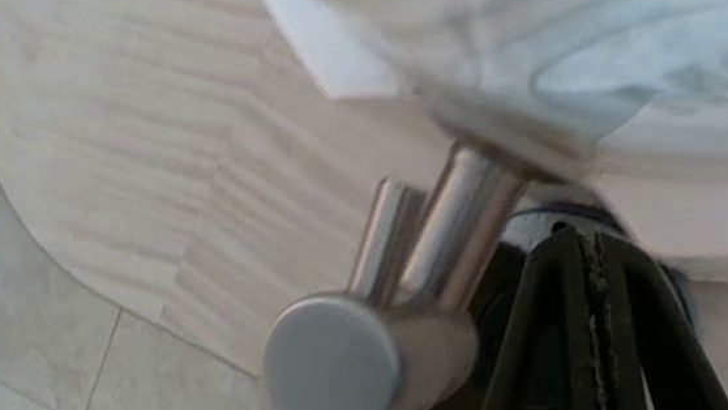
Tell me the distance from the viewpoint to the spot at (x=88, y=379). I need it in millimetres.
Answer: 1509 millimetres
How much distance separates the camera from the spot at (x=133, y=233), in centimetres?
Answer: 48.5 centimetres
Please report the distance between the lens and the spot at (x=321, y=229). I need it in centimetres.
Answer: 43.8 centimetres
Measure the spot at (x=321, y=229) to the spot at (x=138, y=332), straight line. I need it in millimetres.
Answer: 1102 millimetres
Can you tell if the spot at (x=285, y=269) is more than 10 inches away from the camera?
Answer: yep
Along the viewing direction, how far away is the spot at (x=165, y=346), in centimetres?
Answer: 143.8 centimetres
